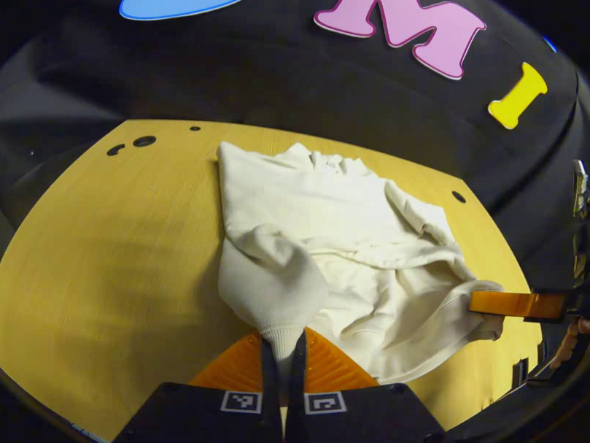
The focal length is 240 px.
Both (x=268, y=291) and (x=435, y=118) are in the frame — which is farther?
(x=435, y=118)

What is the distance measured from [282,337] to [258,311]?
29mm

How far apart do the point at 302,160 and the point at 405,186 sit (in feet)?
0.854

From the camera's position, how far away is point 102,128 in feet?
1.349

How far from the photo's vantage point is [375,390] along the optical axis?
0.060 metres

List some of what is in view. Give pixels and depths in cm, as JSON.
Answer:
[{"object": "desk", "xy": [112, 252], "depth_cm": 21.0}, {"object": "garment", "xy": [331, 252], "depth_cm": 27.0}]

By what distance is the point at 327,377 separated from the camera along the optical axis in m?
0.078

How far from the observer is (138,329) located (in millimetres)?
163

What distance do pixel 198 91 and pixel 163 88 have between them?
83 millimetres

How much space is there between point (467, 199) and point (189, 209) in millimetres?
719

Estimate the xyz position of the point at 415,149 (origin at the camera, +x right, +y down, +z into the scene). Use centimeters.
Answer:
(33.6, -23.0, 56.1)

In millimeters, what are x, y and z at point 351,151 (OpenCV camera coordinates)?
(143, -199, 548)

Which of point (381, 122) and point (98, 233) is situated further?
point (381, 122)

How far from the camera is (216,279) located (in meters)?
0.227

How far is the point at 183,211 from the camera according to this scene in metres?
0.283

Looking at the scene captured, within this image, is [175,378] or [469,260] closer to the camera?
[175,378]

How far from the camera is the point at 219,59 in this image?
33.4 centimetres

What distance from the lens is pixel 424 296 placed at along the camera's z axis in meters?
0.244
